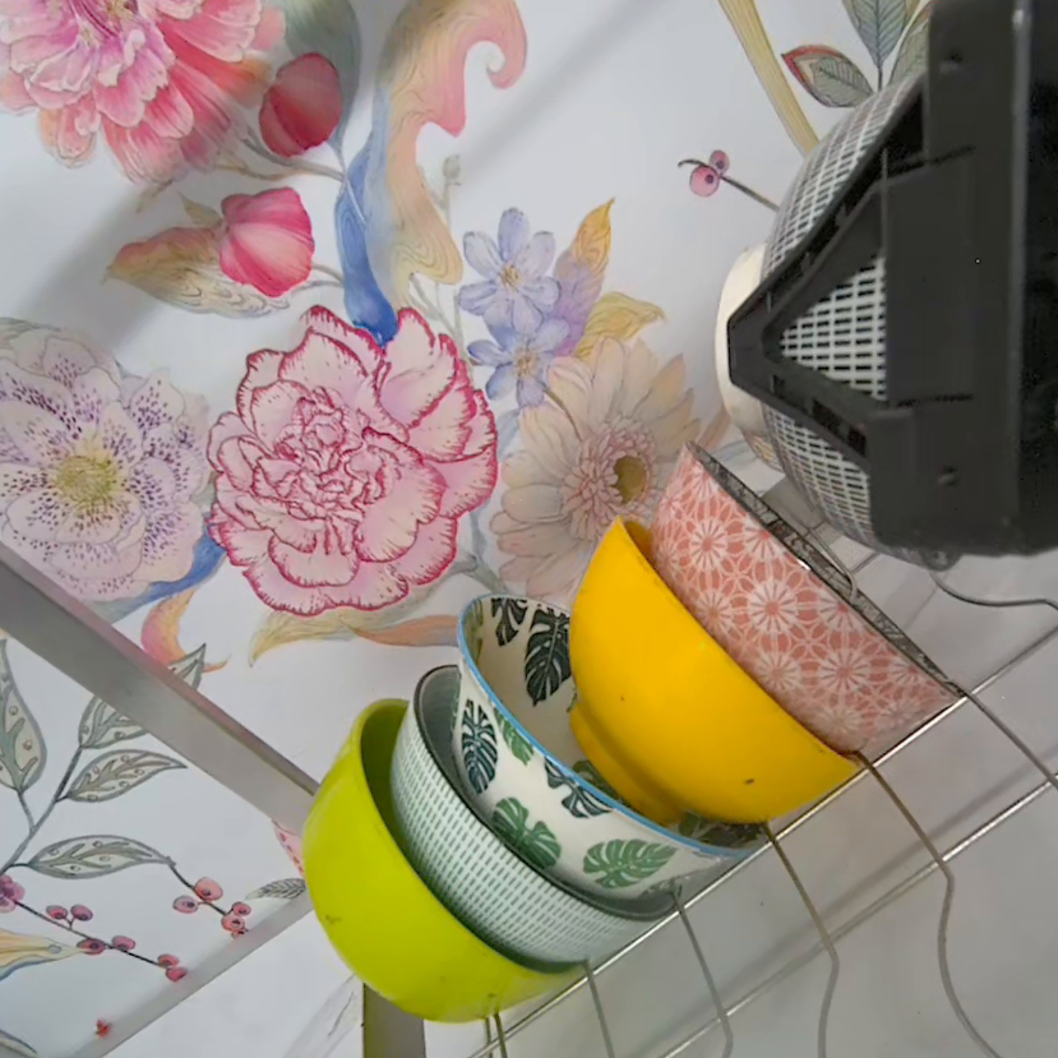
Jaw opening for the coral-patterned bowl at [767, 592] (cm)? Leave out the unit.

3.6

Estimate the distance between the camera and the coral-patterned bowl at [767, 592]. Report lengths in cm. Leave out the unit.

23.2

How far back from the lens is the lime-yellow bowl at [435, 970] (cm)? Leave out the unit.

25.6

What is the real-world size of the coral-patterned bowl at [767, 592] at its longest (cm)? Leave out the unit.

9.6

